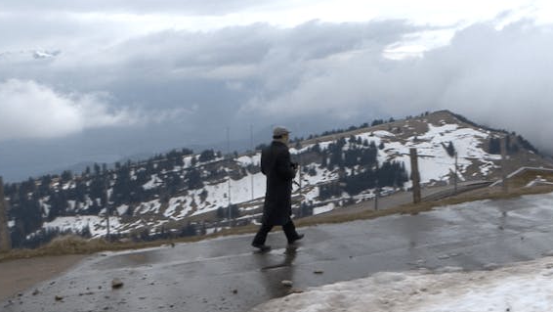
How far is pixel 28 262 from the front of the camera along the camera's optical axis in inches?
472

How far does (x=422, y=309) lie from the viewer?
7.82 meters

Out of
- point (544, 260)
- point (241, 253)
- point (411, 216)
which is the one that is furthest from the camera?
point (411, 216)

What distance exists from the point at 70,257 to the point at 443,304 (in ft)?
23.3

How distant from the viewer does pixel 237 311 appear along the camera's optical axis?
841 cm

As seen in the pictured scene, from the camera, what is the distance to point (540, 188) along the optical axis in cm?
1870

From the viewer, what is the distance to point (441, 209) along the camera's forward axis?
51.1ft

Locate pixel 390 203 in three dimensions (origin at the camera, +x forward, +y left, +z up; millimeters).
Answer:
(72647, -12023, -5059)

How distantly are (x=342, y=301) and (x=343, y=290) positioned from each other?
496mm

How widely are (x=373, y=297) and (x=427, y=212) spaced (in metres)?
7.13

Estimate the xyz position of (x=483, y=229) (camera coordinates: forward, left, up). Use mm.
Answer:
(13125, -3951, -1401)

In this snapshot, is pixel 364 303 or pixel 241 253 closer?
pixel 364 303

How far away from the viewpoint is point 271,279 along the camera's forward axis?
32.6 ft

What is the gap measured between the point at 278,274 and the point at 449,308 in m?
3.13

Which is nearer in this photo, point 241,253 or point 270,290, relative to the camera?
point 270,290

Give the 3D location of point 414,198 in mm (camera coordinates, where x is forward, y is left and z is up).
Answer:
(17406, -3500, -1064)

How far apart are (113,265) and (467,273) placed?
568 centimetres

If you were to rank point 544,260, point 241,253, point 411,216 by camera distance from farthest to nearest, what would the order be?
point 411,216 > point 241,253 > point 544,260

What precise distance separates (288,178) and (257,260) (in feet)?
5.21

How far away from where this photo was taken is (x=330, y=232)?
13.6 m

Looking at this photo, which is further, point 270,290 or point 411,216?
point 411,216

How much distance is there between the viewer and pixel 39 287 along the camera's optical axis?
10195mm

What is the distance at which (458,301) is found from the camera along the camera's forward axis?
798 cm
